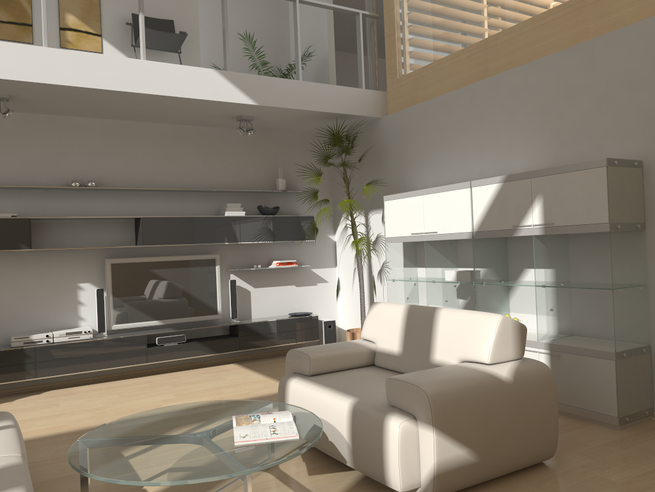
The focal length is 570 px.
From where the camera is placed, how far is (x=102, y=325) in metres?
5.74

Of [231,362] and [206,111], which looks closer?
[206,111]

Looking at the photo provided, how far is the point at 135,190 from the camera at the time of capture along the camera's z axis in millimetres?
6007

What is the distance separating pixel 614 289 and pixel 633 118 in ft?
4.00

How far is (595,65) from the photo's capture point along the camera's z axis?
13.6 ft

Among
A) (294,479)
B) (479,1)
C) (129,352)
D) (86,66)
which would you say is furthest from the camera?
(129,352)

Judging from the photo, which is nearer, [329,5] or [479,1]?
[479,1]

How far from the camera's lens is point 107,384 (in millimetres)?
5634

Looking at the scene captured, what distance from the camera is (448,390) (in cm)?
274

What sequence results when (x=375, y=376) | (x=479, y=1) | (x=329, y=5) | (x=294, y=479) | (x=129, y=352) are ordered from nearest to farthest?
1. (x=294, y=479)
2. (x=375, y=376)
3. (x=479, y=1)
4. (x=129, y=352)
5. (x=329, y=5)

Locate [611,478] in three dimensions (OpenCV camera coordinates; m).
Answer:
(1.47, 1.20, 2.92)

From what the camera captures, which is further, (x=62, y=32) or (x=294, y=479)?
(x=62, y=32)

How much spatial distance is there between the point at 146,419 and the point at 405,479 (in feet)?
4.59

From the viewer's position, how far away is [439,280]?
208 inches

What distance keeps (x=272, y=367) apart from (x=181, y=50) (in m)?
3.66

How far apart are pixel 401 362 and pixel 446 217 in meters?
1.76

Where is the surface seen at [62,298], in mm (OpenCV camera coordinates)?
(-2654, 528, 5677)

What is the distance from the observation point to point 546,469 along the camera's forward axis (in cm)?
308

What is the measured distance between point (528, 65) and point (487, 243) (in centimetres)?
149

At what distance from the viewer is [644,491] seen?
9.06 ft

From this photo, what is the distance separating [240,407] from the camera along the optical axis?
3220mm

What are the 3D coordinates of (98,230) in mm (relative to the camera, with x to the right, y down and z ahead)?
(-2367, -162, 5871)

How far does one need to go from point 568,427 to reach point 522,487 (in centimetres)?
107
